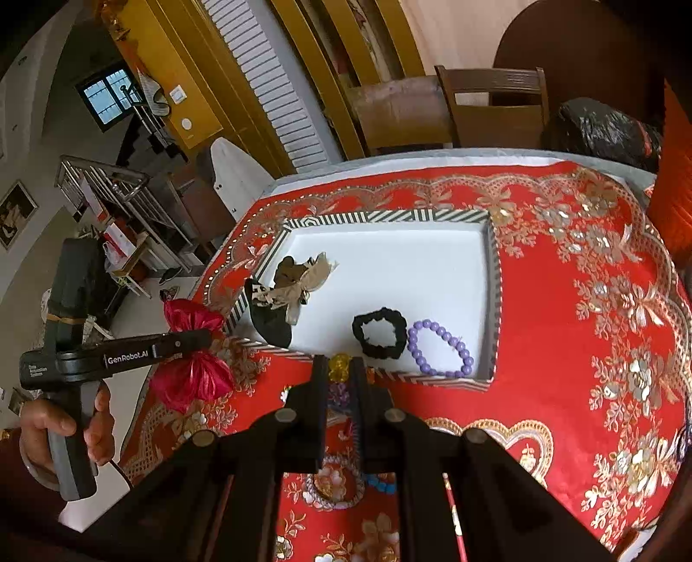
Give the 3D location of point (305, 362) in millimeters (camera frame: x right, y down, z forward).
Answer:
(-34, 78, 299)

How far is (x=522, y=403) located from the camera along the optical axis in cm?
18.2

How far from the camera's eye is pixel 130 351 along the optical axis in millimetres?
129

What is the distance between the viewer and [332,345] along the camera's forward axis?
298 millimetres

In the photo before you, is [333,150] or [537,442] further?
[333,150]

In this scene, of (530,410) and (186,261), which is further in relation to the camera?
(186,261)

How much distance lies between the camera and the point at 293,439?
70 mm

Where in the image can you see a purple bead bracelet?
[441, 349]

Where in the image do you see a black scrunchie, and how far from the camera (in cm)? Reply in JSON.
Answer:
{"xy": [379, 333], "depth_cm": 28.4}

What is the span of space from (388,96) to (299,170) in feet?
1.889

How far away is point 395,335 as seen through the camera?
10.86 inches

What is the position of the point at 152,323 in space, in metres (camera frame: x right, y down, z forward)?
(-1.628, 0.246, 1.970)

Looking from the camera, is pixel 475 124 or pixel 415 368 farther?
pixel 475 124

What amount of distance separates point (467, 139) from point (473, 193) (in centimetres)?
50.4

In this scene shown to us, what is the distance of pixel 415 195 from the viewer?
0.418m

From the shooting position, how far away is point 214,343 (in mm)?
375

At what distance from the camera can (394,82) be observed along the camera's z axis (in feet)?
2.201

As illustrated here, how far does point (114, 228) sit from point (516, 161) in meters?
2.751

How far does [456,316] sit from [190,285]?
2.216 m
